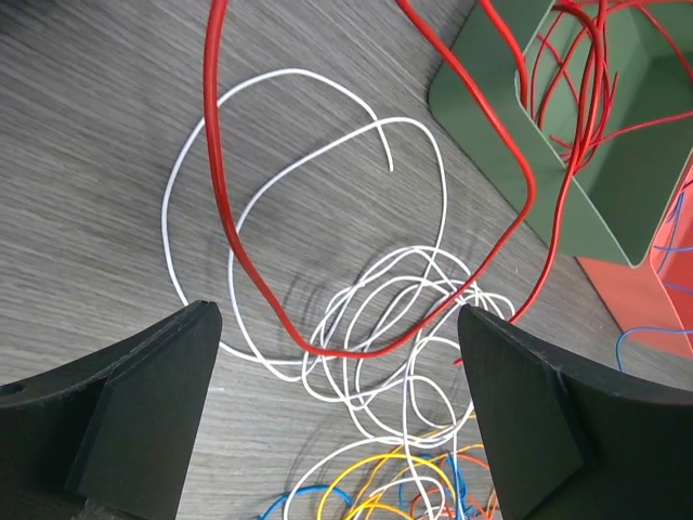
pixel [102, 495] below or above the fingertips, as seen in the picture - Below
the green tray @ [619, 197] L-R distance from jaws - 0.208 m right
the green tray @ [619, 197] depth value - 0.314 m
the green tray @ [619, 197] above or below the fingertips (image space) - Above
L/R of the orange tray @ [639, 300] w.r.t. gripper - Right
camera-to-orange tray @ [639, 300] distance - 0.340 m
